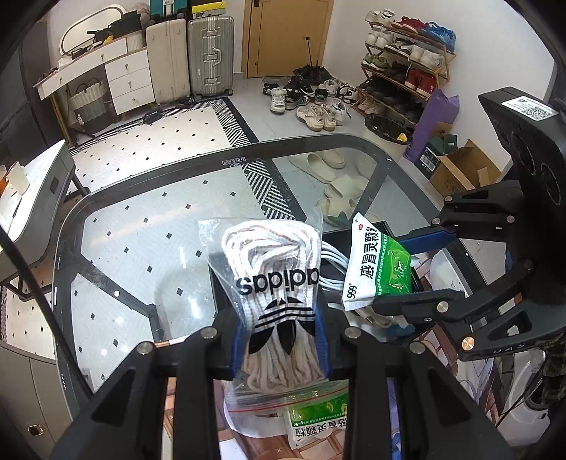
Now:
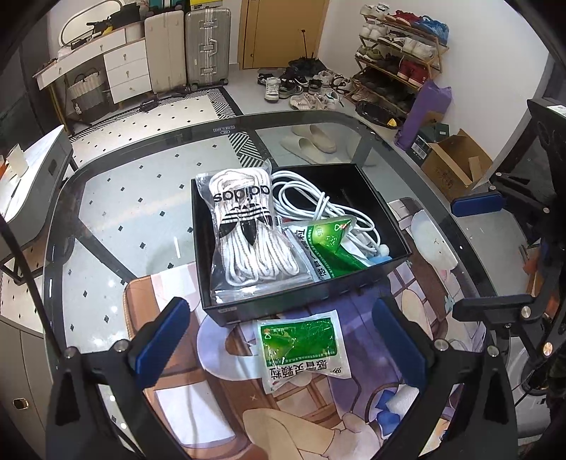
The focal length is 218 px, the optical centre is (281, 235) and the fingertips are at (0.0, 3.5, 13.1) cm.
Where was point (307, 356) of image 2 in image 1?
[330, 416]
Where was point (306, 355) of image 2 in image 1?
[328, 415]
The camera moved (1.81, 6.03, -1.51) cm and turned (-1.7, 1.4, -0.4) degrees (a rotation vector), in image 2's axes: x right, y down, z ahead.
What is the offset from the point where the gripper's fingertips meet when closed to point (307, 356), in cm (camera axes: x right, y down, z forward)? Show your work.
Match in image 1: (330, 416)
Lens distortion: too large to triangulate
Depth: about 16.9 cm
Right of the camera: about 2.3 cm
Down from the camera: about 10.7 cm
Offset = (right, down, depth) - fingertips = (2.3, 10.7, 16.9) - (0.0, 3.5, 13.1) = (2.3, 7.2, 3.8) cm
Between the fingers? no
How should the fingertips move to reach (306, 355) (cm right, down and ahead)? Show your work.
Match in image 1: (328, 415)
Lens distortion: too large to triangulate
Depth: about 17.0 cm
Right of the camera: about 2.2 cm
Down from the camera: about 10.6 cm
Offset = (right, down, depth) - fingertips = (2.2, 10.6, 17.0) - (0.0, 3.5, 13.1) = (2.2, 7.1, 3.9) cm
Between the fingers? no
